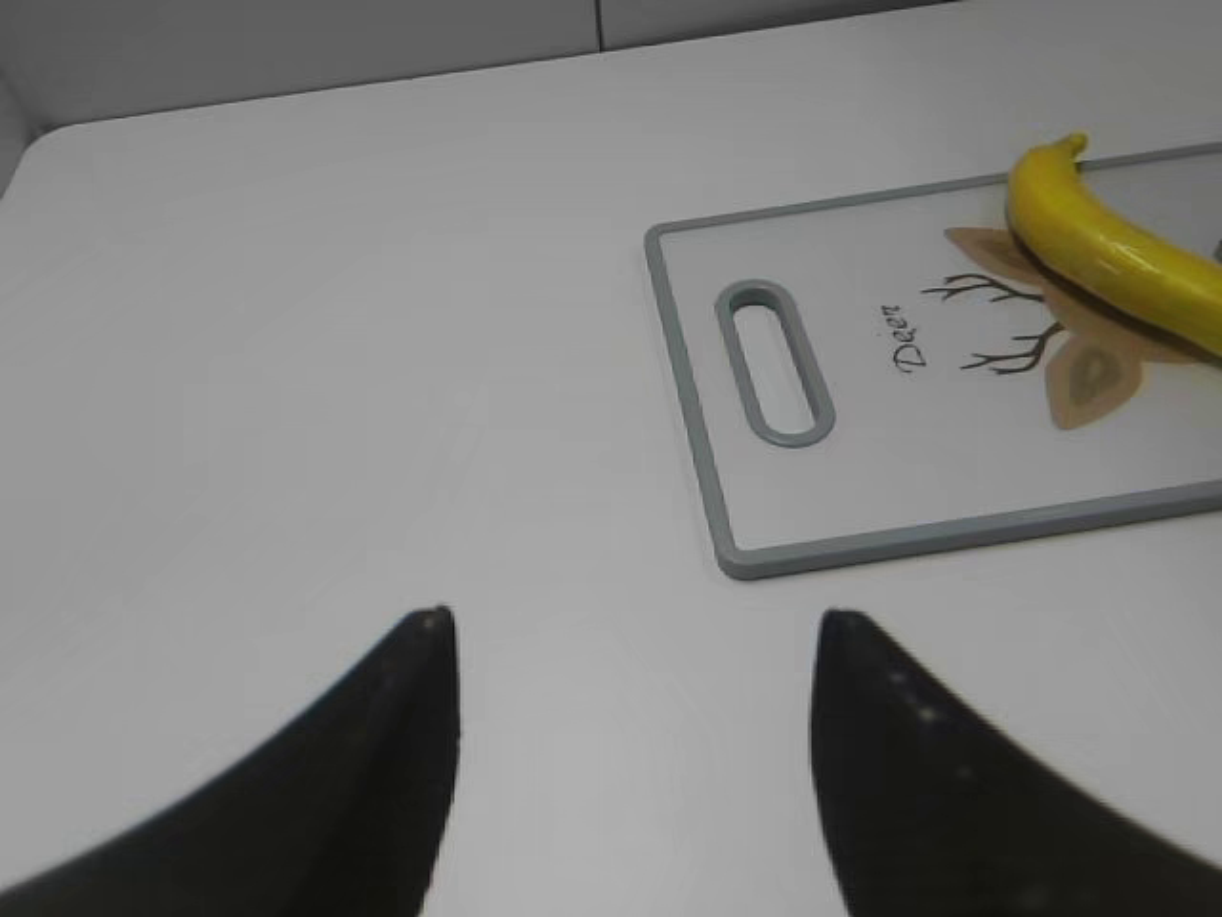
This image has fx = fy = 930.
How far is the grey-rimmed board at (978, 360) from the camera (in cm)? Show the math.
True size ≈ 22.5 cm
Endpoints: (682, 405), (1158, 334)
Size in pixels = √((1158 − 682)² + (405 − 334)²) = 481 px
Depth = focal length × true size ÷ size in pixels = 930 × 22.5 ÷ 481 = 43.5 cm
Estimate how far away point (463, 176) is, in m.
0.576
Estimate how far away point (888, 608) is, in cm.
37.1
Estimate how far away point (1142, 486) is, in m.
0.392
